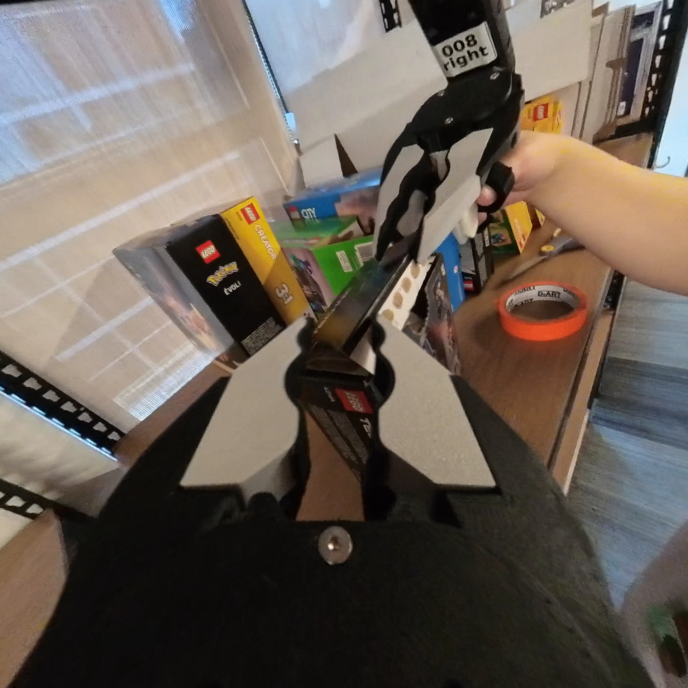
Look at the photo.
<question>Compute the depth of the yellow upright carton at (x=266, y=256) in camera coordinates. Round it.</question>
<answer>40 centimeters</answer>
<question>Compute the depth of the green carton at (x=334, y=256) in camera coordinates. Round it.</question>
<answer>36 centimeters</answer>
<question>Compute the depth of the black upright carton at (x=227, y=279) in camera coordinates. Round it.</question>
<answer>35 centimeters</answer>
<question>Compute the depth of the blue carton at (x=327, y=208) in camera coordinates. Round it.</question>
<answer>43 centimeters</answer>
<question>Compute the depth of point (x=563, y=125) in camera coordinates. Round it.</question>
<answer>53 centimeters</answer>
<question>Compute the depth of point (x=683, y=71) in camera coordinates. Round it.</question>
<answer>194 centimeters</answer>
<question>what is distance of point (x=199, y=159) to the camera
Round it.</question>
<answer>58 centimeters</answer>
